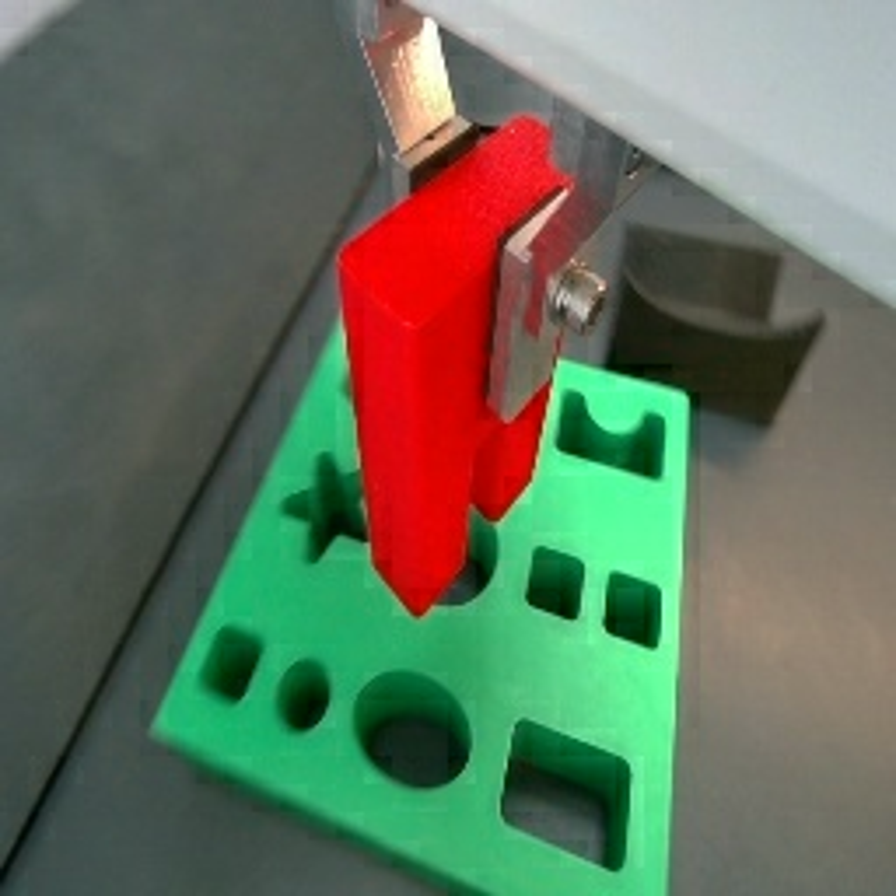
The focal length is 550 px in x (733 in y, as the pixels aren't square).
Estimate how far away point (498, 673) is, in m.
0.26
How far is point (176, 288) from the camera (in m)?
0.37
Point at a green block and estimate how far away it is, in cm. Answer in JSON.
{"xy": [544, 694], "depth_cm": 25.2}
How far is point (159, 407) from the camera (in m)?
0.35
